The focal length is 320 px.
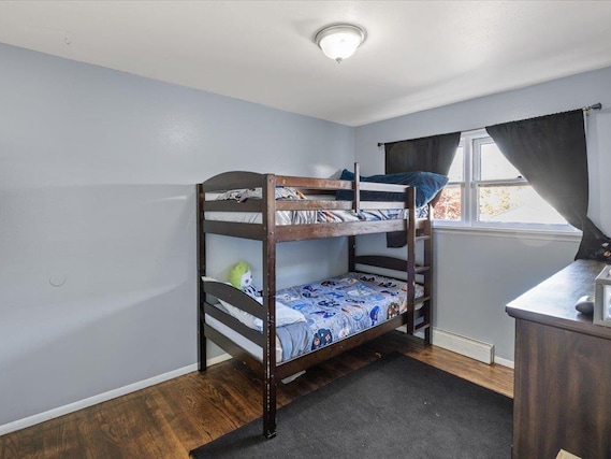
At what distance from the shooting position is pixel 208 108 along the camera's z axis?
9.13ft

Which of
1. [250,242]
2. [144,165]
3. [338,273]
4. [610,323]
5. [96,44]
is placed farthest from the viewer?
[338,273]

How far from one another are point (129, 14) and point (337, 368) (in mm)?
2779

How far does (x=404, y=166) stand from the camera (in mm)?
3463

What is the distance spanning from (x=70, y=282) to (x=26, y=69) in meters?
1.36

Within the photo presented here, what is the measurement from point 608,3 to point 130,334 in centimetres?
348

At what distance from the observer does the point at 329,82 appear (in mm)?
2544

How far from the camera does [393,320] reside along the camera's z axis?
2833mm

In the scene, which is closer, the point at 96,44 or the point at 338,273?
the point at 96,44

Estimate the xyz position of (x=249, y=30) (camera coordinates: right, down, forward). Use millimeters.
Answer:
(-306, -1097, 1799)

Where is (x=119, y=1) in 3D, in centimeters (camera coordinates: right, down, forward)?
(-88, -108, 157)

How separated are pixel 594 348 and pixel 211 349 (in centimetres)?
262

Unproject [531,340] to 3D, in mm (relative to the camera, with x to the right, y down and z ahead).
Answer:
(811, 397, 1133)

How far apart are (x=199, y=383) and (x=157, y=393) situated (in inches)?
11.7

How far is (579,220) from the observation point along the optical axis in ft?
7.64

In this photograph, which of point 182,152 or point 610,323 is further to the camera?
point 182,152

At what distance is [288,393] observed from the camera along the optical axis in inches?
94.7

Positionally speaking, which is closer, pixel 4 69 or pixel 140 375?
pixel 4 69

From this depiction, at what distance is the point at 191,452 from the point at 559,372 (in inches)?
72.9

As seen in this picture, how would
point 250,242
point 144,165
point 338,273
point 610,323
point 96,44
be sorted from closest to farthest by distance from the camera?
point 610,323 < point 96,44 < point 144,165 < point 250,242 < point 338,273

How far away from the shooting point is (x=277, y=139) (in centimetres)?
326

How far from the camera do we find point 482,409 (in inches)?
84.2

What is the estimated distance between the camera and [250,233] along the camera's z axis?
6.79 feet
